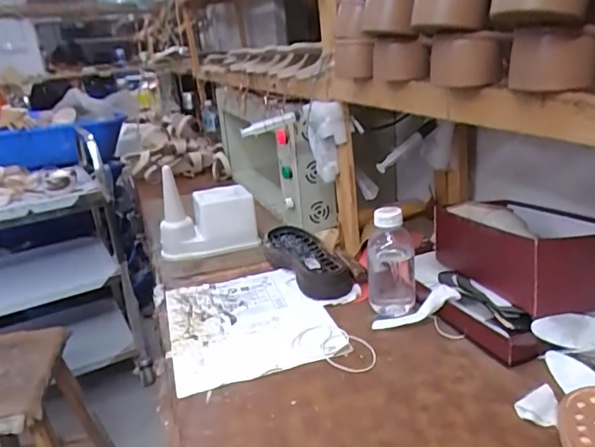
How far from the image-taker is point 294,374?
0.638 meters

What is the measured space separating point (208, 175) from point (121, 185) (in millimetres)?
783

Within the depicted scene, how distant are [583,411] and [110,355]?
1474 millimetres

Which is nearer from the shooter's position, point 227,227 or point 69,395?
point 227,227

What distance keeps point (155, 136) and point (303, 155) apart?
0.879 meters

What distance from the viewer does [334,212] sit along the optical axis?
1.059 m

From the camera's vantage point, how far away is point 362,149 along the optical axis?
1065 millimetres

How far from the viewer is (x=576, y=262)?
600 millimetres

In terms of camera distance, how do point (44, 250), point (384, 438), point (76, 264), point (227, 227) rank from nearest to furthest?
point (384, 438)
point (227, 227)
point (76, 264)
point (44, 250)

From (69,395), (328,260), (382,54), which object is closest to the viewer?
(382,54)

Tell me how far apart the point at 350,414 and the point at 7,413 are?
0.809 metres

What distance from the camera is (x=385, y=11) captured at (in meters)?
0.540

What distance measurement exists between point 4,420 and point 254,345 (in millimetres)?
657

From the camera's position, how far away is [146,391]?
1.766 metres

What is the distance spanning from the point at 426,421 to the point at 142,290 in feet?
6.275

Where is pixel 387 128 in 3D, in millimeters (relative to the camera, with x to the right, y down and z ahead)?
(182, -193, 1022)

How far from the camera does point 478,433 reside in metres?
0.519

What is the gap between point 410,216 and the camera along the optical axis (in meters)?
0.994

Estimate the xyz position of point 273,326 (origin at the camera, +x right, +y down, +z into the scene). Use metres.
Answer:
(-0.035, 0.153, 0.743)

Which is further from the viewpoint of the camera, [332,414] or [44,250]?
[44,250]

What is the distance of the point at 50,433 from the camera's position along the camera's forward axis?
3.736ft

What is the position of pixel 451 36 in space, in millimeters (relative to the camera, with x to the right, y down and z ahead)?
(144, -174, 469)

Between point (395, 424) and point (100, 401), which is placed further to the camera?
point (100, 401)
